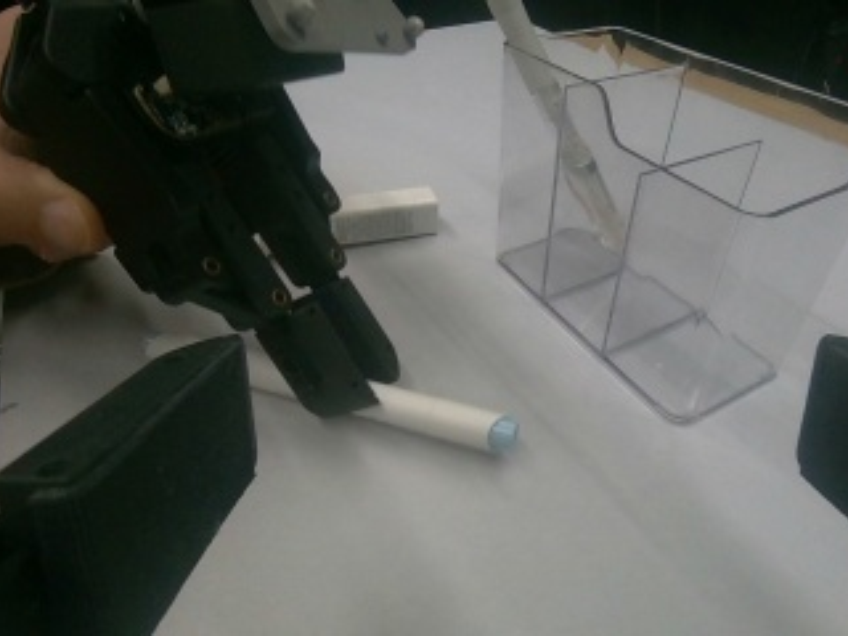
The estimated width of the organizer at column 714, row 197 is 128 mm.
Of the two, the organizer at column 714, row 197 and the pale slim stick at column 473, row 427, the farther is the pale slim stick.
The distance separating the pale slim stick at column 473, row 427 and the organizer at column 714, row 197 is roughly 101 mm.
